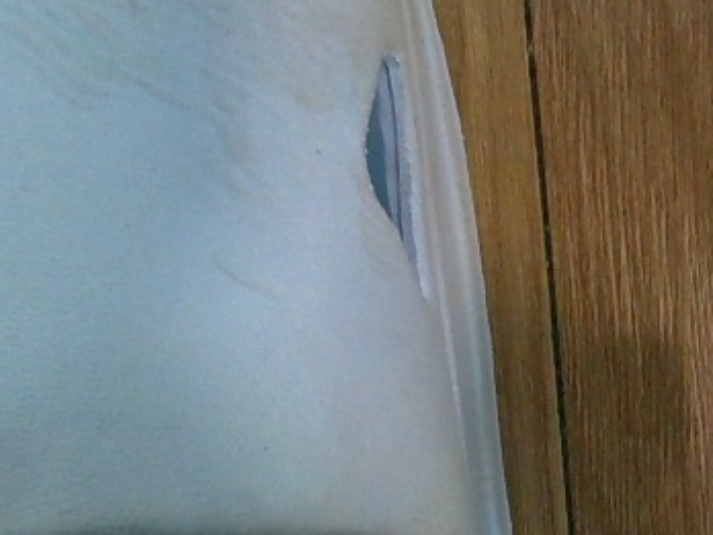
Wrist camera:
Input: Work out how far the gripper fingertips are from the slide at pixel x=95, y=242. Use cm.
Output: 5.5
